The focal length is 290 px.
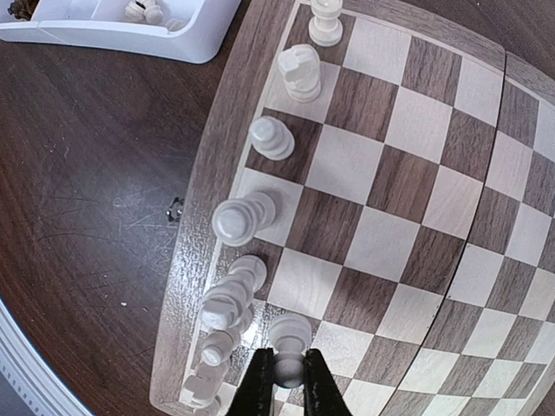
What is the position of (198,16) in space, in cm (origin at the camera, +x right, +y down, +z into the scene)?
(-4.1, -9.3, 12.0)

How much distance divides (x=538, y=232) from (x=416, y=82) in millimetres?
110

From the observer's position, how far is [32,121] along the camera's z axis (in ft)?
0.60

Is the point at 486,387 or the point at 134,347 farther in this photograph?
the point at 134,347

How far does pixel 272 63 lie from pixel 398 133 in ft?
0.23

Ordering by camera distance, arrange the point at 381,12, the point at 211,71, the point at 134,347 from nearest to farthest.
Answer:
1. the point at 381,12
2. the point at 211,71
3. the point at 134,347

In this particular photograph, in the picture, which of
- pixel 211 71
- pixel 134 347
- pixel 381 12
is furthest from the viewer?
pixel 134 347

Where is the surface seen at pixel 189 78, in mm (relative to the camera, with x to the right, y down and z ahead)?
(-57, -78, 164)

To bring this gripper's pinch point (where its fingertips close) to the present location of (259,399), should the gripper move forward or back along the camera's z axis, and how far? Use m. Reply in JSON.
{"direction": "back", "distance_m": 0.030}

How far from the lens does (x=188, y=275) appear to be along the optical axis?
5.83 inches

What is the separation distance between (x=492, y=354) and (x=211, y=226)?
18.2cm

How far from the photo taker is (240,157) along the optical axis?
0.457 ft

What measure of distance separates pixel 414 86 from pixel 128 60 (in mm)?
181

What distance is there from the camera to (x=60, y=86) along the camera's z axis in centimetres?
17.6

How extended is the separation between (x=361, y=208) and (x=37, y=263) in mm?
260

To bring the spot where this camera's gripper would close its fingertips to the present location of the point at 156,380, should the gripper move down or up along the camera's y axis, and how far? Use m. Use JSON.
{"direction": "down", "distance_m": 0.060}

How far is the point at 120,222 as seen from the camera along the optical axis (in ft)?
0.58

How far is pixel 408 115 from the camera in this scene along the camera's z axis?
5.03 inches

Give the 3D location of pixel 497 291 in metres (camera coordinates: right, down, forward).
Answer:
(0.120, 0.048, 0.128)

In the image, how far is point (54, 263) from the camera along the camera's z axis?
188 mm

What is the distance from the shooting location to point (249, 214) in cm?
9.6

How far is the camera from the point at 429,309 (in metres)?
0.13

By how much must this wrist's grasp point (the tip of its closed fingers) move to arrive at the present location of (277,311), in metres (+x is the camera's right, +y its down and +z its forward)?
(-0.004, -0.001, 0.051)

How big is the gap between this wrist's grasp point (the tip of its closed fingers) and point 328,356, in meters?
0.06

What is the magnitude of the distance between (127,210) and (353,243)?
0.462ft
